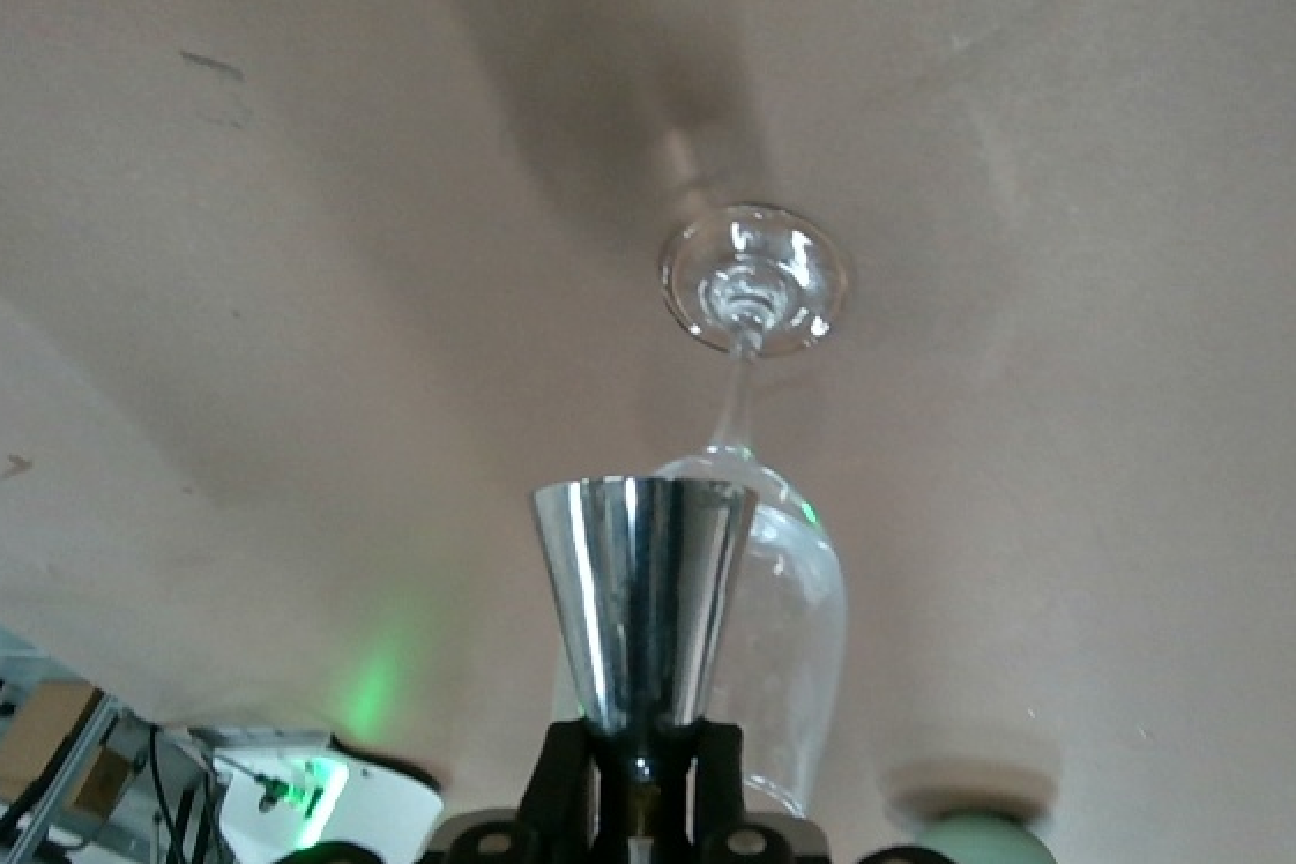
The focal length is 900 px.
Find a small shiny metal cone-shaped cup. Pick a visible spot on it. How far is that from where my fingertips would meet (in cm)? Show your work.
Where the fingertips would meet: pixel (641, 810), depth ≈ 16.4 cm
Small shiny metal cone-shaped cup: pixel (641, 553), depth ≈ 13.9 cm
Ahead = object depth − fingertip depth = 13.9 − 16.4 = -2.5 cm
Right of the fingertips ≈ 0.2 cm
Down from the fingertips ≈ -5.0 cm
Total distance = √(ahead² + right² + down²) = √((-2.5)² + 0.2² + (-5.0)²) = 5.6 cm
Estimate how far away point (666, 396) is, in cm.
38.9
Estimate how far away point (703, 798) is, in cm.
13.4
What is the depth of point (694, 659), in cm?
14.5
